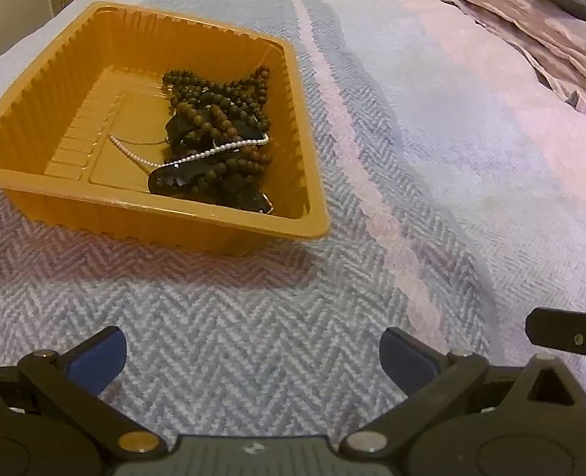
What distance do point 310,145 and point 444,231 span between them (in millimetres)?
110

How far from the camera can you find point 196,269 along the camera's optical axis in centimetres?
20.0

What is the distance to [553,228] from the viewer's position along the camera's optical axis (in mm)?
276

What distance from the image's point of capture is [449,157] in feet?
1.180

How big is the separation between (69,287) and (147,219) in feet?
0.182

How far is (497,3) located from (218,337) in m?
1.074

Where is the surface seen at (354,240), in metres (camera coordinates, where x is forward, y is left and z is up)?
(0.239, -0.038, -0.002)

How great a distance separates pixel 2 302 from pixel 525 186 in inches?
18.21

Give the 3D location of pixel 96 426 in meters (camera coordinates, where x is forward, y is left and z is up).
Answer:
(0.059, 0.036, -0.035)

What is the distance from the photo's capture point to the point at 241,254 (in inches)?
8.35

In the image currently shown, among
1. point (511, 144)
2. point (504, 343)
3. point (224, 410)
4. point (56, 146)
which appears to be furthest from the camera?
point (511, 144)

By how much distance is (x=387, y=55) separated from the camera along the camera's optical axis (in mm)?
514

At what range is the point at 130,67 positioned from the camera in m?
0.338

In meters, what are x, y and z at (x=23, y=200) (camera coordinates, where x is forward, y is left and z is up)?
(0.177, 0.150, 0.021)

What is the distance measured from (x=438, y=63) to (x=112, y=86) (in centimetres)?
47.5

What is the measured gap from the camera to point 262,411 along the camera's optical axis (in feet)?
0.514

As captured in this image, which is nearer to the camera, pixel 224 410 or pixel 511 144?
pixel 224 410

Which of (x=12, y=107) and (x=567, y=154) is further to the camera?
(x=567, y=154)

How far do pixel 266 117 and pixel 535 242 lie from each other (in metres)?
0.241

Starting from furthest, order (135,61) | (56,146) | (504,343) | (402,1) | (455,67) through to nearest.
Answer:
(402,1) → (455,67) → (135,61) → (56,146) → (504,343)

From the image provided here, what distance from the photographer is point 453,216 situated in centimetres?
27.3

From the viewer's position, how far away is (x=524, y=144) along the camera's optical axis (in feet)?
1.326

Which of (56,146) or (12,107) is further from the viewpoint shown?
(56,146)
